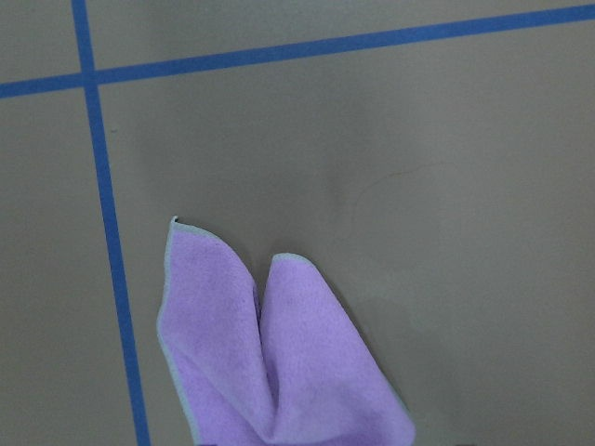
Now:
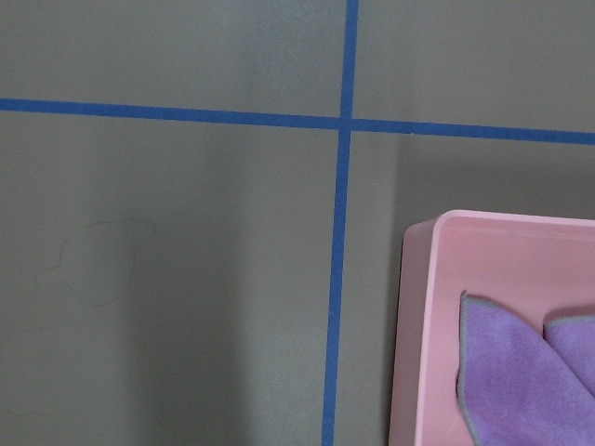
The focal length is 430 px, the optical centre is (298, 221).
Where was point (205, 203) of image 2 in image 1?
[513, 130]
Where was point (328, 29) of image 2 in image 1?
out of view
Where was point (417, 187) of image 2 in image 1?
out of view
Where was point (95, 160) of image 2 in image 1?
[373, 102]
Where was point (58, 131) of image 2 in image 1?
[323, 75]
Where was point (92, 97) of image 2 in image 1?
[357, 25]
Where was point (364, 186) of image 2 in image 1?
out of view
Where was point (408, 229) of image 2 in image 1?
out of view
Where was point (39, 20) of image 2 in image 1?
out of view
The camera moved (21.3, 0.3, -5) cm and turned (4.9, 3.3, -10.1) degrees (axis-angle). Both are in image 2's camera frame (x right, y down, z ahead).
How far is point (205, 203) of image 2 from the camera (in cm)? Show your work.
In image 1: (513, 130)
Lens distortion: small
With the camera's turn undone = (513, 130) rotated by (-4.9, -3.3, 10.1) degrees = (490, 205)
Disparity in x = 490 - 205 = 285 px
Pixels from centre = 490 - 298 = 192 px
Depth = (focal length × move right - pixels from centre × move ahead) / disparity = (430 × 21.3 - 192 × (-5)) / 285 = (9159 - (-960)) / 285 = 10119 / 285 = 35.5 cm
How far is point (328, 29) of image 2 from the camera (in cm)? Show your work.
In image 1: out of view, so can't triangulate
Depth by eye ≈ 35.7 cm
